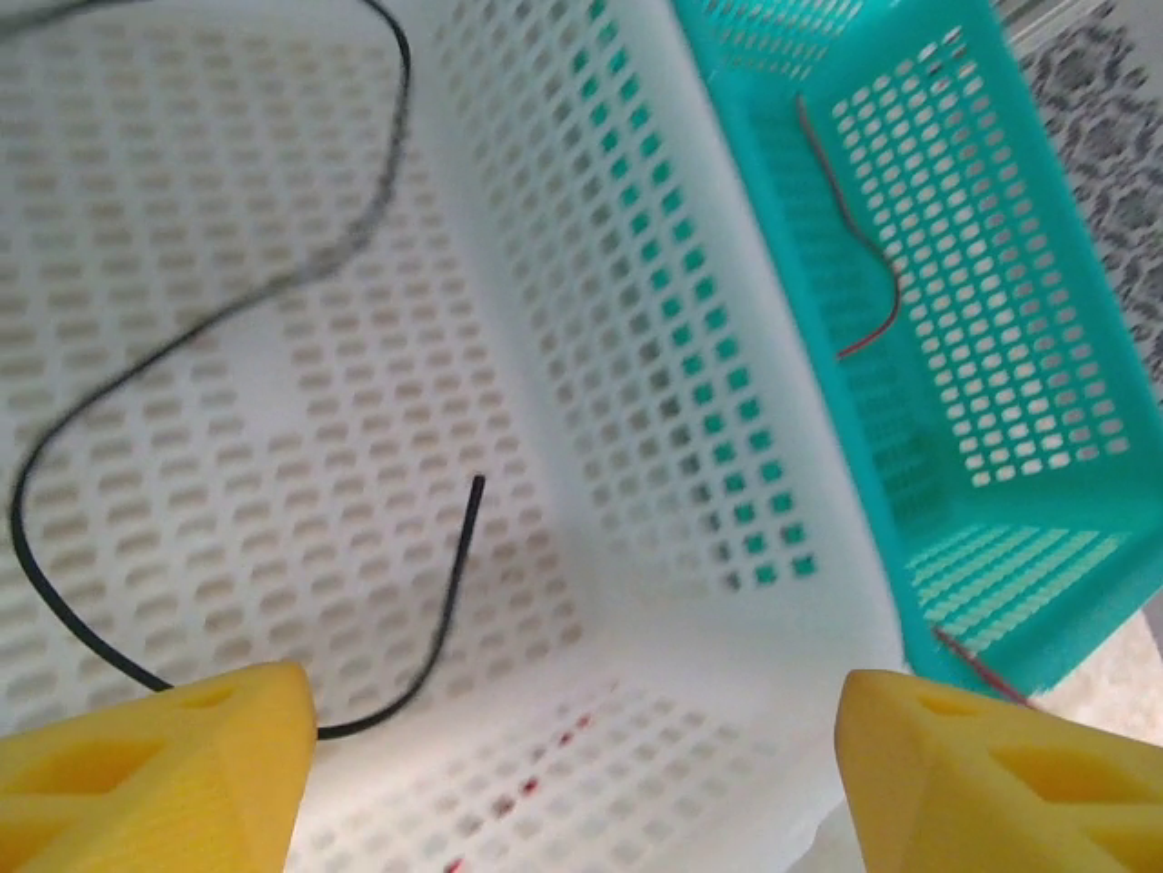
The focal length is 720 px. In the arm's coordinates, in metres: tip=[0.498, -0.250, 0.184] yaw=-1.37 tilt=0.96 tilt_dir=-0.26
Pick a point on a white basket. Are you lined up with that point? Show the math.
White basket: at (257, 504)
Spot straight below the gripper: (300, 709)
Error right in the image: about -0.022 m
Error up in the image: about 0.059 m
Image right, in the arm's axes = (cos(yaw), sin(yaw)) = (cos(-1.37), sin(-1.37)) = (0.199, -0.980)
Image up, in the arm's axes = (-sin(yaw), cos(yaw)) = (0.980, 0.199)
Move = error right * image right + error up * image up = -0.022 * (0.199, -0.980) + 0.059 * (0.980, 0.199) = (0.053, 0.033) m
Goal = tip + move = (0.498, -0.250) + (0.053, 0.033) = (0.551, -0.217) m
Length of the move = sqrt(0.053^2 + 0.033^2) = 0.062 m
Lined up (within 0.02 m)? 0.062 >= 0.02, so no
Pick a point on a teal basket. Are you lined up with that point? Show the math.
Teal basket: at (1000, 426)
Spot straight below the gripper: (300, 709)
Error right in the image: about 0.356 m
Error up in the image: about 0.157 m
Image right, in the arm's axes = (cos(yaw), sin(yaw)) = (cos(-1.37), sin(-1.37)) = (0.199, -0.980)
Image up, in the arm's axes = (-sin(yaw), cos(yaw)) = (0.980, 0.199)
Move = error right * image right + error up * image up = 0.356 * (0.199, -0.980) + 0.157 * (0.980, 0.199) = (0.225, -0.318) m
Goal = tip + move = (0.498, -0.250) + (0.225, -0.318) = (0.723, -0.568) m
Length of the move = sqrt(0.225^2 + (-0.318)^2) = 0.390 m
Lined up (within 0.02 m)? 0.390 >= 0.02, so no
